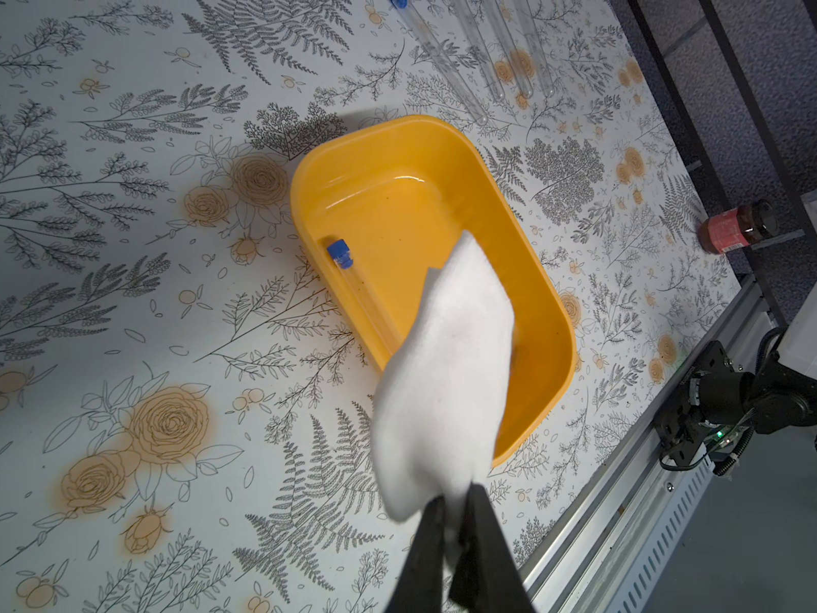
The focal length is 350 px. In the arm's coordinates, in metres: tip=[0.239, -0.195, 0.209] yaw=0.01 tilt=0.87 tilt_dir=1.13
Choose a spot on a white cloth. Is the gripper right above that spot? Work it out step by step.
White cloth: at (463, 328)
Spot straight below the gripper: (335, 445)
Gap right in the picture: about 0.001 m
Gap up in the picture: about 0.045 m
Picture right, in the arm's axes = (cos(yaw), sin(yaw)) = (cos(0.01), sin(0.01)) = (1.000, 0.010)
Picture up, in the arm's axes = (-sin(yaw), cos(yaw)) = (-0.010, 1.000)
Move = gap right * picture right + gap up * picture up = 0.001 * (1.000, 0.010) + 0.045 * (-0.010, 1.000) = (0.001, 0.045) m
Target = tip + move = (0.239, -0.195) + (0.001, 0.045) = (0.240, -0.150) m
Length of the move = sqrt(0.001^2 + 0.045^2) = 0.045 m
Lined up (within 0.02 m)? 0.045 >= 0.02, so no
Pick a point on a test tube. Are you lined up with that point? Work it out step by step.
Test tube: at (435, 52)
Spot straight below the gripper: (335, 445)
Gap right in the picture: about 0.069 m
Gap up in the picture: about 0.379 m
Picture right, in the arm's axes = (cos(yaw), sin(yaw)) = (cos(0.01), sin(0.01)) = (1.000, 0.010)
Picture up, in the arm's axes = (-sin(yaw), cos(yaw)) = (-0.010, 1.000)
Move = gap right * picture right + gap up * picture up = 0.069 * (1.000, 0.010) + 0.379 * (-0.010, 1.000) = (0.065, 0.380) m
Target = tip + move = (0.239, -0.195) + (0.065, 0.380) = (0.304, 0.185) m
Length of the move = sqrt(0.065^2 + 0.380^2) = 0.386 m
Lined up (within 0.02 m)? 0.386 >= 0.02, so no
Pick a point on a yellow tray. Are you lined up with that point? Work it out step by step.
Yellow tray: at (394, 186)
Spot straight below the gripper: (335, 445)
Gap right in the picture: about 0.031 m
Gap up in the picture: about 0.211 m
Picture right, in the arm's axes = (cos(yaw), sin(yaw)) = (cos(0.01), sin(0.01)) = (1.000, 0.010)
Picture up, in the arm's axes = (-sin(yaw), cos(yaw)) = (-0.010, 1.000)
Move = gap right * picture right + gap up * picture up = 0.031 * (1.000, 0.010) + 0.211 * (-0.010, 1.000) = (0.029, 0.211) m
Target = tip + move = (0.239, -0.195) + (0.029, 0.211) = (0.268, 0.016) m
Length of the move = sqrt(0.029^2 + 0.211^2) = 0.213 m
Lined up (within 0.02 m)? 0.213 >= 0.02, so no
